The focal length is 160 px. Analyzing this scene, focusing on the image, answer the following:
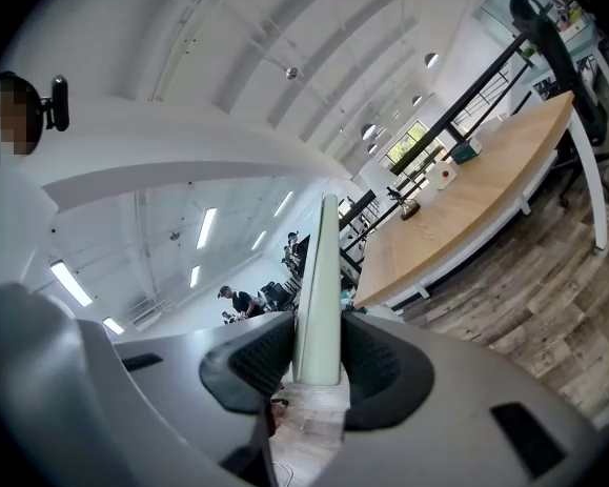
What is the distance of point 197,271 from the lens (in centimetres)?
441.0

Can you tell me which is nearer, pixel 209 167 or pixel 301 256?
pixel 209 167

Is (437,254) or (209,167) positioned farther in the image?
(209,167)

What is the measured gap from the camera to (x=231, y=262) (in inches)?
245.63

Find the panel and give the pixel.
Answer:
[318, 287]

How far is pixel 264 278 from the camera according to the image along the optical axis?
5861 mm

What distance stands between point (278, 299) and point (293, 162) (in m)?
3.89

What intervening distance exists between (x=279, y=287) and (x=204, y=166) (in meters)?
4.26

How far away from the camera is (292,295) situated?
4.82 metres

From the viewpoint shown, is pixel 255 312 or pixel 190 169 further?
pixel 255 312

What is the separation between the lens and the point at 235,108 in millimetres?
2227

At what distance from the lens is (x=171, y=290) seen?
4.78m

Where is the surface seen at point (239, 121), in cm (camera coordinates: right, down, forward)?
(-121.8, -219.6, 234.8)

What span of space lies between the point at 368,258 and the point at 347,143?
253.65 inches

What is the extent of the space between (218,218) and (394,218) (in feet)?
16.02

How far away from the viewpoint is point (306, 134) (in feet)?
14.21

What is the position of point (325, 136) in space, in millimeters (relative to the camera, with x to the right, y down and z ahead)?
(694, -3739, 4837)

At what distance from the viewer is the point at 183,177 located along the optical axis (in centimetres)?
114.7
